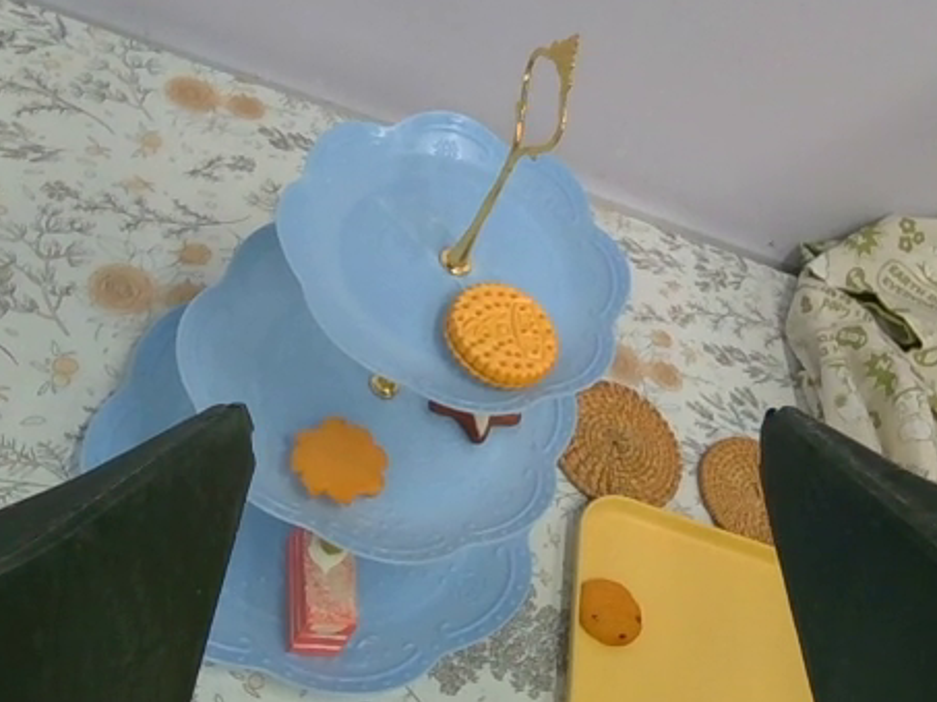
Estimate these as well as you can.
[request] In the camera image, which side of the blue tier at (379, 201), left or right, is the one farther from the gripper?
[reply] left
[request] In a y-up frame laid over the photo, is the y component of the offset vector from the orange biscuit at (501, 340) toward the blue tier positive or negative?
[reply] positive
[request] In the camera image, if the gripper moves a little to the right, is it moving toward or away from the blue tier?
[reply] away from
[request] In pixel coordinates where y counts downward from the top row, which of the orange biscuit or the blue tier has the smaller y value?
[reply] the blue tier
